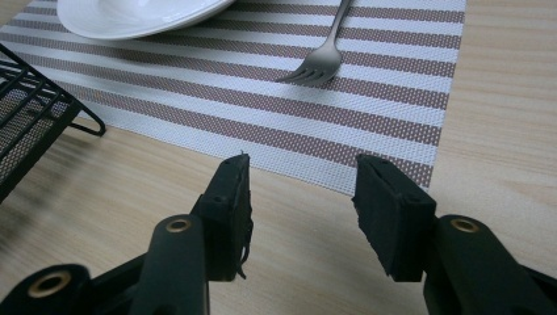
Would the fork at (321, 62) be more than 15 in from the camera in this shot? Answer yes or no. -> No
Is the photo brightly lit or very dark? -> The scene is fairly well lit, with soft light on the table.
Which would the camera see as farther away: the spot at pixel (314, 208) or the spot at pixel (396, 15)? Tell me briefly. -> The spot at pixel (396, 15) is the more distant one.
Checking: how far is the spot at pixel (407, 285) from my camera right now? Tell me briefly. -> 4.4 in.
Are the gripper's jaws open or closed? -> The gripper's jaws are open.
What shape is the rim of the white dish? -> Rounded, with a curved edge
